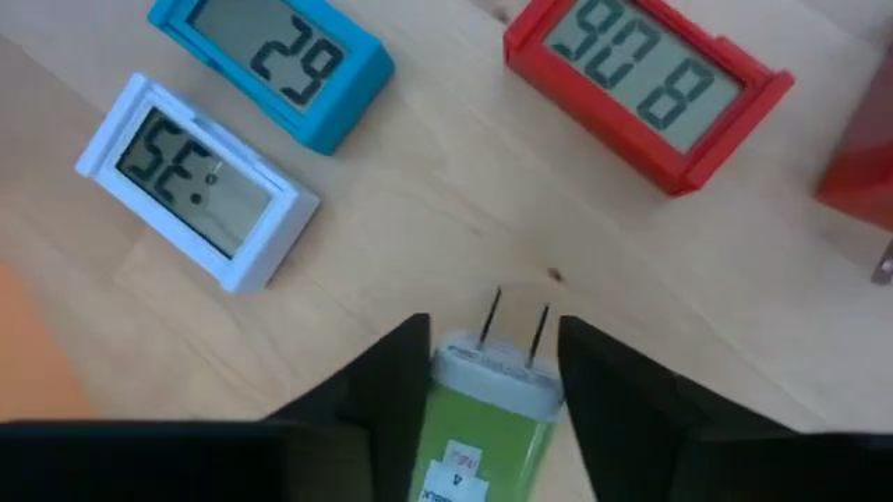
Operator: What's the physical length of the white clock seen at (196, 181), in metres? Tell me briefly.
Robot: Tip to tip, the white clock seen at (196, 181) measures about 0.065 metres.
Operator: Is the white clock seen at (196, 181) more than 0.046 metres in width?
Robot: No.
